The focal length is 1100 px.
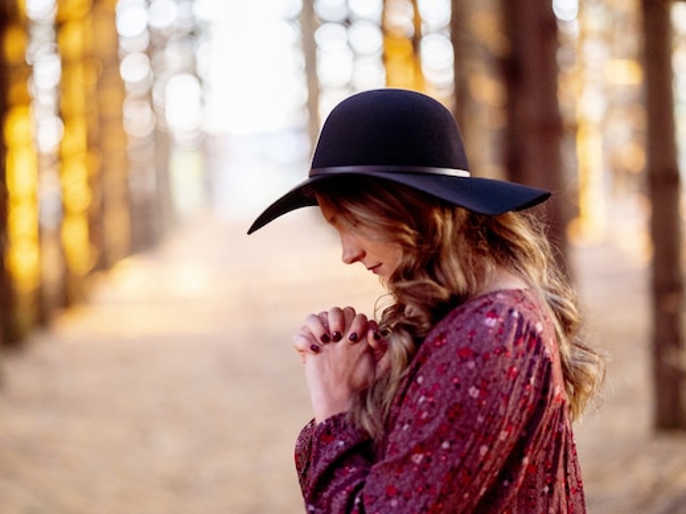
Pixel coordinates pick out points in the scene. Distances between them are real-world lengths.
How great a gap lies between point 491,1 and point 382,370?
71.0 feet

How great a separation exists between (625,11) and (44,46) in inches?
523

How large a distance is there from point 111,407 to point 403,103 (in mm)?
9904

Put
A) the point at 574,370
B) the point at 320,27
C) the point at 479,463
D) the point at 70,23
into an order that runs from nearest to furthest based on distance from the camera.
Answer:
1. the point at 479,463
2. the point at 574,370
3. the point at 70,23
4. the point at 320,27

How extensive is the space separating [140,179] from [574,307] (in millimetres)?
29839

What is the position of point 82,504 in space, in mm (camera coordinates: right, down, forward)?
(-1872, 1777, 7873)

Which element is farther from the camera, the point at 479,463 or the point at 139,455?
the point at 139,455

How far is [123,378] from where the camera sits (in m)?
12.9

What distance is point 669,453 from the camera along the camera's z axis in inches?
304

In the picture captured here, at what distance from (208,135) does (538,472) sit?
163 ft

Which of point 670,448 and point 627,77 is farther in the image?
point 627,77

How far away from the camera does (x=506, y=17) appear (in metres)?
9.91

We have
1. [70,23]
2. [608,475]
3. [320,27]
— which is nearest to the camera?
[608,475]

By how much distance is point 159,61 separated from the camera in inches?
1345

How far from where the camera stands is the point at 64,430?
9.98 metres

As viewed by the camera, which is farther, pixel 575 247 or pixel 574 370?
pixel 575 247

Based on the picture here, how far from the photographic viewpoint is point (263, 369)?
13.5 meters

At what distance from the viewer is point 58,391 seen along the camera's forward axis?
11765 mm

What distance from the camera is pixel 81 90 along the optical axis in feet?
58.9

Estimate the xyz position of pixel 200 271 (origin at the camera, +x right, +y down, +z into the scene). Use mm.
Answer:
(-3372, 343, 25929)

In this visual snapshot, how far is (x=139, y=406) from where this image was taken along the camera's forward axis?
11.5m

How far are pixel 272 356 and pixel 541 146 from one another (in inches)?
246

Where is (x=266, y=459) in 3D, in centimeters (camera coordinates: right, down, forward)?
(-66, 173, 939)
